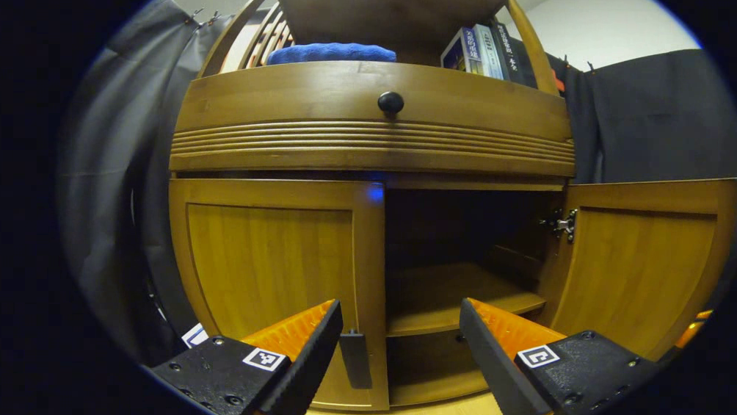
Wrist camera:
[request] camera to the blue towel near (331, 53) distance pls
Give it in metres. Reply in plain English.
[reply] In camera coordinates, the blue towel near (331, 53) has a depth of 0.24 m.
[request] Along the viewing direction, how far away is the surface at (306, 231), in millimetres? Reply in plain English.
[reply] The surface at (306, 231) has a depth from the camera of 239 mm.
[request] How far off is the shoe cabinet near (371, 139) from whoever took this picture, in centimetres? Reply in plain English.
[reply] The distance between the lens and the shoe cabinet near (371, 139) is 22 cm.
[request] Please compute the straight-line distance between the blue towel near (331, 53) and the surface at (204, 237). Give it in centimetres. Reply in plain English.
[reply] The actual distance between the blue towel near (331, 53) and the surface at (204, 237) is close to 30 cm.
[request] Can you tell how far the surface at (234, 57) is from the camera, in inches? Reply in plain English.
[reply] In this image, the depth of the surface at (234, 57) is roughly 20 in.
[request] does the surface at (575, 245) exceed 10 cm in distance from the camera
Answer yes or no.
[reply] Yes
